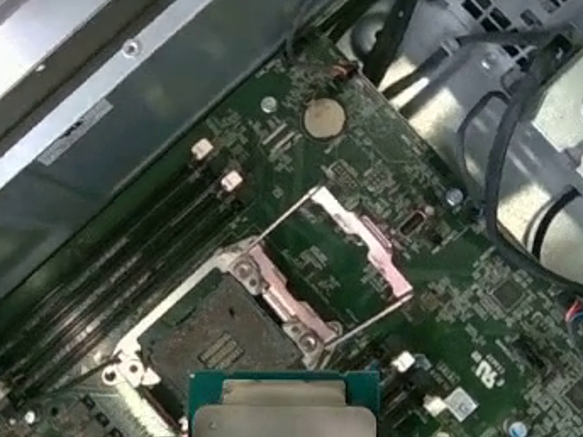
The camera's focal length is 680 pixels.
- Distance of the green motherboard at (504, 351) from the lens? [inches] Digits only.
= 13.0
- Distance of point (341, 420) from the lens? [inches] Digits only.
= 6.2
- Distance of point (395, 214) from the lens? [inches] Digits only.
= 13.1
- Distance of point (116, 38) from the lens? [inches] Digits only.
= 7.1
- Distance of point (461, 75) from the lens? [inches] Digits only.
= 13.8
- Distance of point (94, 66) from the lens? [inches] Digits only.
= 7.0
